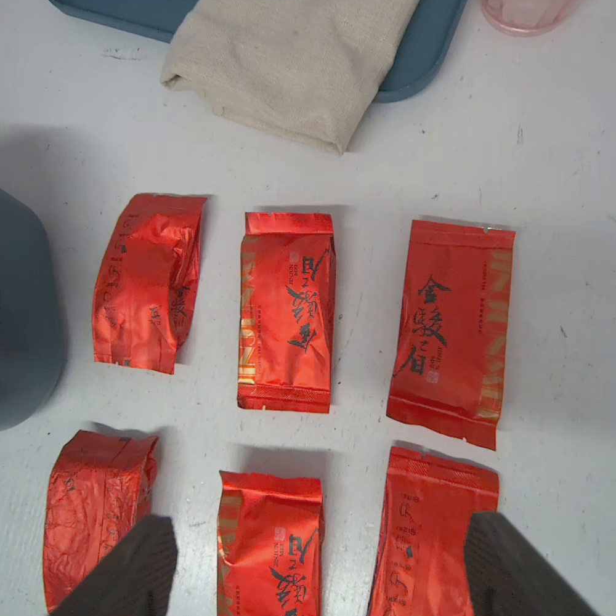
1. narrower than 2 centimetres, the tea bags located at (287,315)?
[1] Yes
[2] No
2
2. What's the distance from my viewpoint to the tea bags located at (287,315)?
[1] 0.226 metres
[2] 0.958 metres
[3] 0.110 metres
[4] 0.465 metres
1
